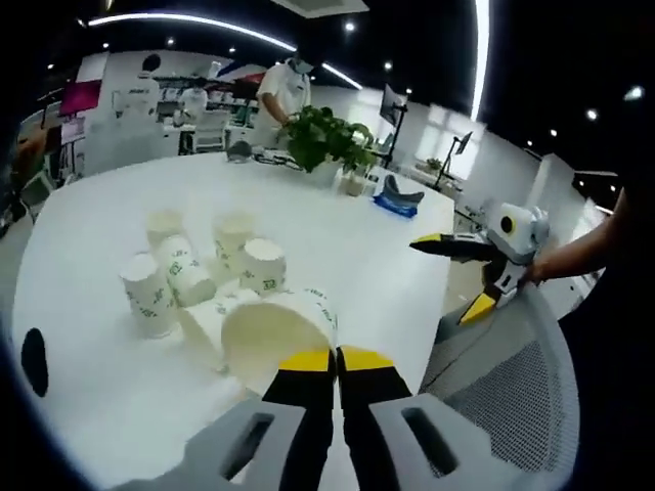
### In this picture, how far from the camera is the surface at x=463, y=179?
4572 mm

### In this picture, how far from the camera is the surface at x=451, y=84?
3098 mm

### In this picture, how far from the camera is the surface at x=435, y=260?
540 mm

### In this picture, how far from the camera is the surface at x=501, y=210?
223 mm

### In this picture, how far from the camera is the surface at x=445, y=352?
285 mm

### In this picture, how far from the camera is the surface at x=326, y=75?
4996 mm

